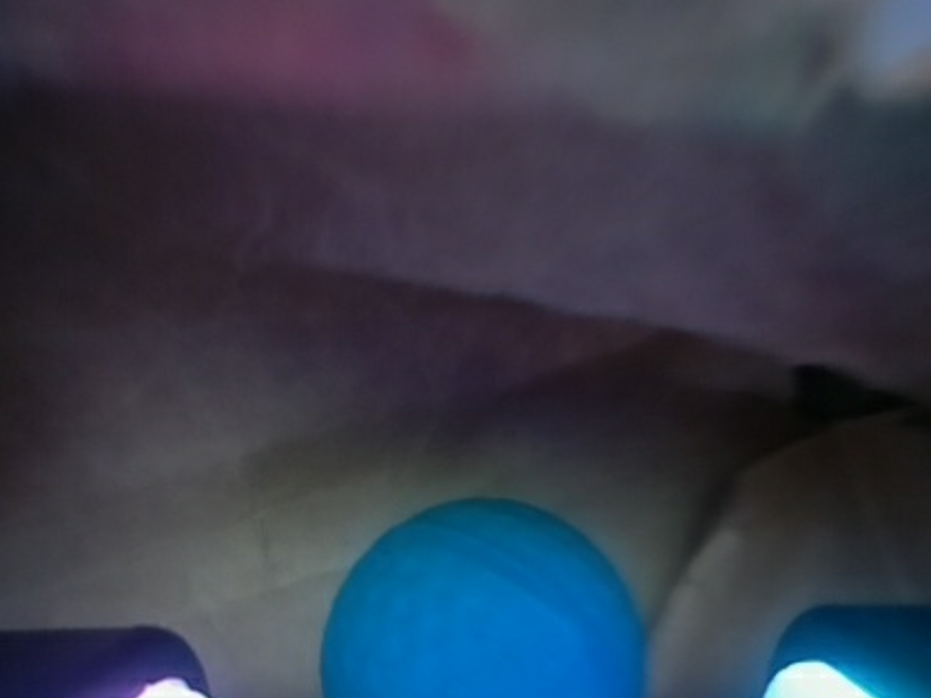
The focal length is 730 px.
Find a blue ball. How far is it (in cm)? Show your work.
Pixel: (484, 639)
Opposite edges: (322, 670), (643, 670)
Size in the image = 643 − 322 = 321 px
Actual size ≈ 4.0 cm
Distance from the camera = focal length × actual size ÷ size in the image = 730 × 4.0 ÷ 321 = 9.1 cm
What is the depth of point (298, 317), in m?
0.105
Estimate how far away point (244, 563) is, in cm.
11.2
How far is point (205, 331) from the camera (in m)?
0.102
